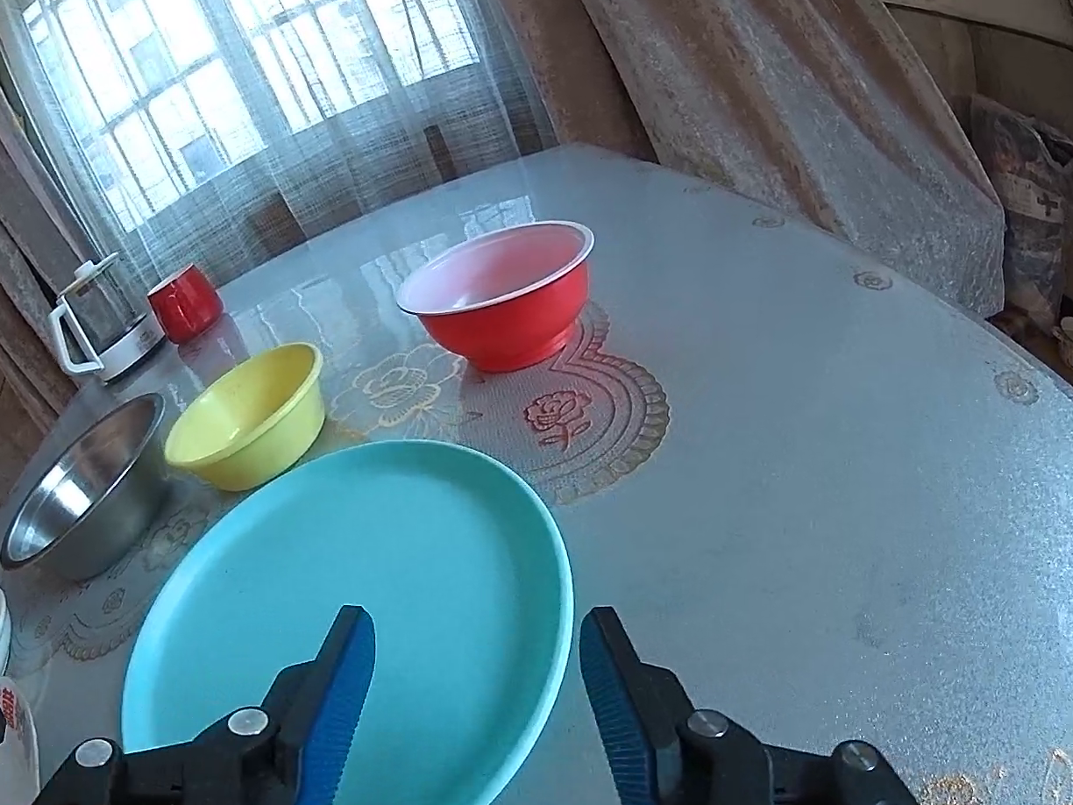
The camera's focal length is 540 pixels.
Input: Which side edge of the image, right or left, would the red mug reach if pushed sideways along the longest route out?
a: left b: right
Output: b
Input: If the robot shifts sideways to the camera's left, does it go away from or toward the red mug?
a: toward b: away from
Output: a
